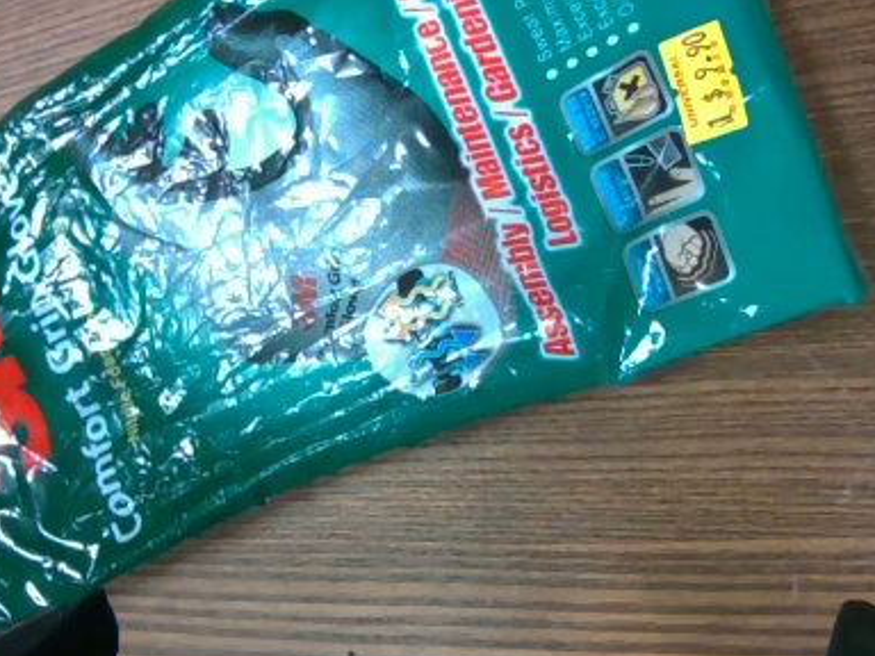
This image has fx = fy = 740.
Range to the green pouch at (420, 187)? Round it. I'd estimate 16 centimeters.
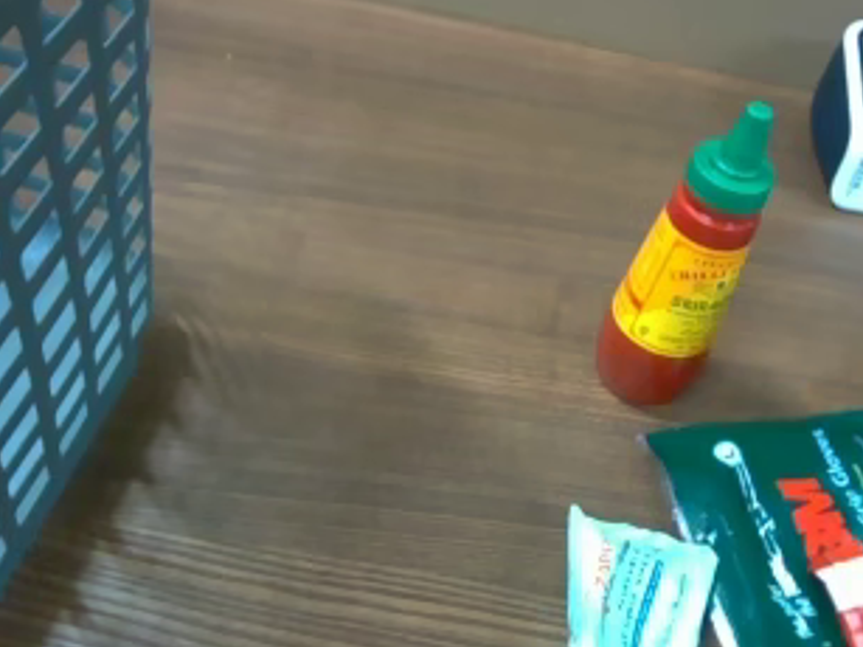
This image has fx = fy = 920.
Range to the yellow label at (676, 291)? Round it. I'd estimate 46 centimeters.
